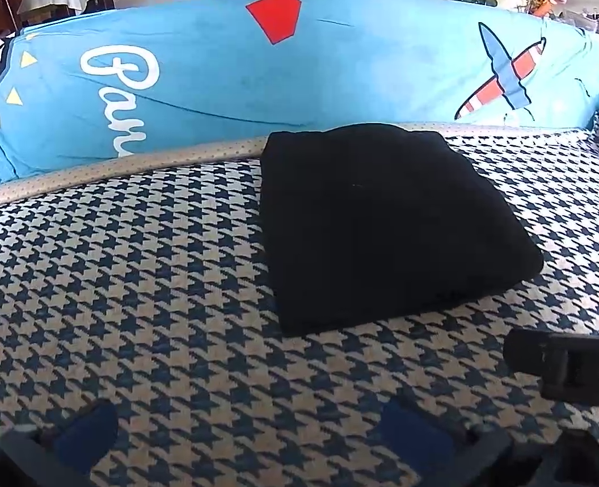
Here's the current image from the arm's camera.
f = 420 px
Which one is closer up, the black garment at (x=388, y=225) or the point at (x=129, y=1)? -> the black garment at (x=388, y=225)
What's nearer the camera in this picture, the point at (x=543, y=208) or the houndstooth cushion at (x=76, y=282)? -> the houndstooth cushion at (x=76, y=282)
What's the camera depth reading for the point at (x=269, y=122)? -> 46.4 cm
